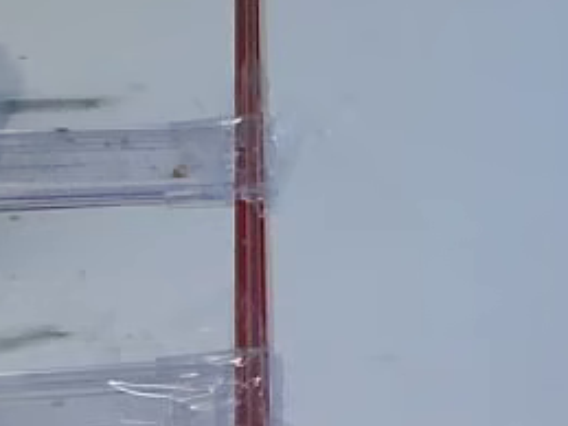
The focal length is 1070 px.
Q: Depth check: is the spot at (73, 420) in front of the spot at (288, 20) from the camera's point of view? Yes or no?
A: Yes
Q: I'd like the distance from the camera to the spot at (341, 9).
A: 47.2 cm
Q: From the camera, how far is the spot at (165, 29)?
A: 46.6 cm
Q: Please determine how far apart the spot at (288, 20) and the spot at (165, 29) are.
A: 5.2 cm
